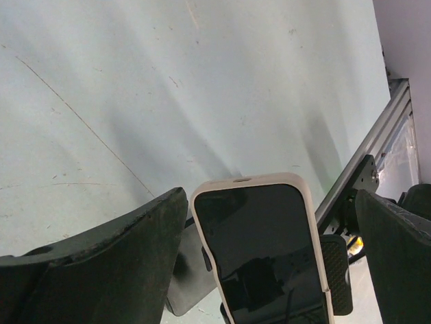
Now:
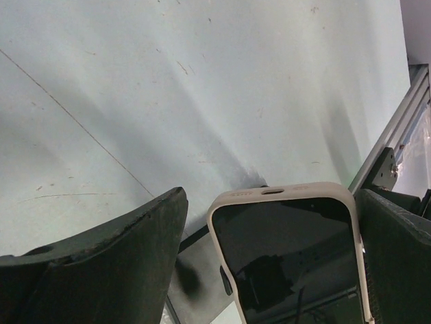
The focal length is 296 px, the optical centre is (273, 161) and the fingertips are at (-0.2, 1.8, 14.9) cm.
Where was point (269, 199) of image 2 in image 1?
[238, 186]
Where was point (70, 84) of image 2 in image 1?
[81, 94]
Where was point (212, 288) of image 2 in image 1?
[197, 272]
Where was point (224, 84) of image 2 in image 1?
[210, 95]
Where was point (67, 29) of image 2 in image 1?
[80, 51]
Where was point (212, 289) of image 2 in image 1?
[197, 273]
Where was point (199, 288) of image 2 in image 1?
[186, 271]
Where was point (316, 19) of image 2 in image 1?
[294, 39]
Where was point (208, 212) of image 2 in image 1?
[191, 199]
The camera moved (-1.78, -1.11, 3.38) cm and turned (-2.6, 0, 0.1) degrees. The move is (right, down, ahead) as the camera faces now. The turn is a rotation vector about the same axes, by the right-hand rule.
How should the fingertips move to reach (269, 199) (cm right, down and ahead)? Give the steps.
In image 1: (238, 186)
Lens distortion: small
Without the rotation = (238, 186) rotated by (2.6, 0, -0.1) degrees = (238, 173)
Parallax in x = 238 - 269 = -31 px
Pixels from centre = 238 - 273 = -35 px
Depth = (focal length * move right - pixels from centre * move ahead) / parallax = (296 * (-1.78) - (-35) * 3.38) / (-31) = (-526.88 - (-118.3)) / (-31) = -408.58 / (-31) = 13.2 cm
Right of the camera = (x - centre x) * depth / focal length = (269 - 273) * 13.2 / 296 = -0.2 cm
Down from the camera = (y - centre y) * depth / focal length = (199 - 161) * 13.2 / 296 = 1.7 cm
From the fingertips = (right, down, depth) - fingertips = (-0.2, 1.7, 13.2) - (-0.2, 1.8, 14.9) = (0.0, -0.1, -1.7) cm
Is that point where the fingertips would close? maybe
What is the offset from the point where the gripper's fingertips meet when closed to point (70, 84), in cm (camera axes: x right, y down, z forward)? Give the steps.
In image 1: (81, 94)
Lens distortion: small
Without the rotation = (81, 94) rotated by (2.6, 0, -0.1) degrees = (79, 80)
Parallax in x = 79 - 70 = 9 px, too small to triangulate
Estimated depth ≈ 14.0 cm
Right of the camera ≈ -9.8 cm
Down from the camera ≈ -3.7 cm
From the fingertips = (right, down, depth) - fingertips = (-9.8, -3.7, 14.0) - (-0.2, 1.8, 14.9) = (-9.6, -5.5, -0.9) cm
Is that point where the fingertips would close? no
